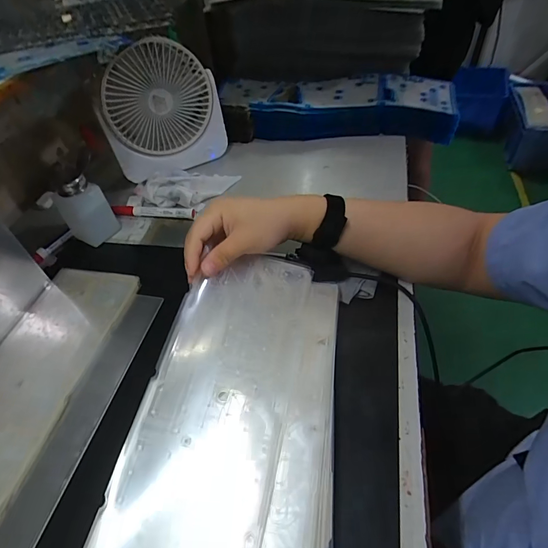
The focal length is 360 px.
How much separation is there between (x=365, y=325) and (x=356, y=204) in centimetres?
14.0

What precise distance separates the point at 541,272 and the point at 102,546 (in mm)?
415

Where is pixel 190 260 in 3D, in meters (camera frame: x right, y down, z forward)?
(-0.086, -0.013, 0.368)

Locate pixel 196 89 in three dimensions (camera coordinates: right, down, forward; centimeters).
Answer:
(-12.6, -29.9, 58.2)

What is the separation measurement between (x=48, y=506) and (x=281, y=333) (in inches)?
10.10

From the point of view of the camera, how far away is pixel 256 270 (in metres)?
0.403

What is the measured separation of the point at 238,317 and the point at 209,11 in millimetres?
708

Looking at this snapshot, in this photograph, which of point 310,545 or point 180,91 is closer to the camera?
point 310,545

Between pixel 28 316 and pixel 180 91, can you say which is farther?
pixel 180 91

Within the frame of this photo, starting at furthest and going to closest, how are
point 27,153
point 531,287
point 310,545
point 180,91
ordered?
point 27,153
point 180,91
point 531,287
point 310,545

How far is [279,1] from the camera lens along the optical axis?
0.685 metres

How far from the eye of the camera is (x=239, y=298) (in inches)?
14.98

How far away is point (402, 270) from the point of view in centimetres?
42.8

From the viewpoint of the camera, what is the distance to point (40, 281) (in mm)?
469

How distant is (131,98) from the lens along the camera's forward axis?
1.770 ft

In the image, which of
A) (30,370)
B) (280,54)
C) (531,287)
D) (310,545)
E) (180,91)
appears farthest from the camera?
(280,54)

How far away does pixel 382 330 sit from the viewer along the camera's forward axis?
40.4 centimetres

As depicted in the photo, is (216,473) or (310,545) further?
(216,473)

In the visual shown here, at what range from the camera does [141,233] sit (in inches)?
21.79

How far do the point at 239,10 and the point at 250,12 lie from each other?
2.8cm

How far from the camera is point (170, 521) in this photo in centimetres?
26.5

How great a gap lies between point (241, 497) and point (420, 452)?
16.0 cm

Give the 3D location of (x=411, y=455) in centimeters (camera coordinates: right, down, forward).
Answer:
(12.1, 16.0, 31.4)
